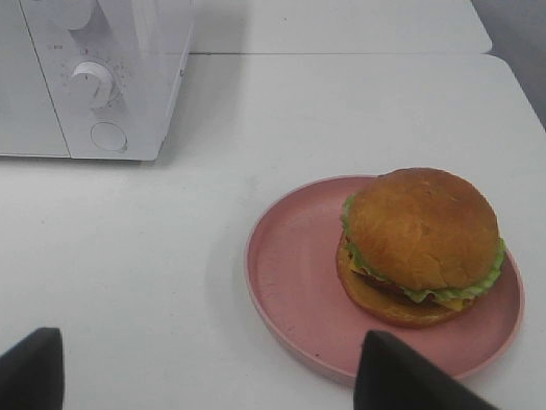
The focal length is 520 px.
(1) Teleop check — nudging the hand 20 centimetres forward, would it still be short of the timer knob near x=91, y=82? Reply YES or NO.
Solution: YES
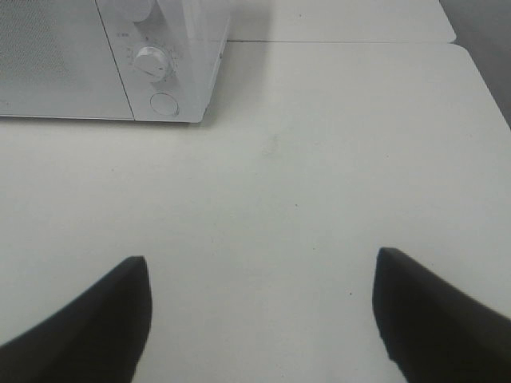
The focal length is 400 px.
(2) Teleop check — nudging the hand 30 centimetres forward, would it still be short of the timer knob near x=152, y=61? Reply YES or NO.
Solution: YES
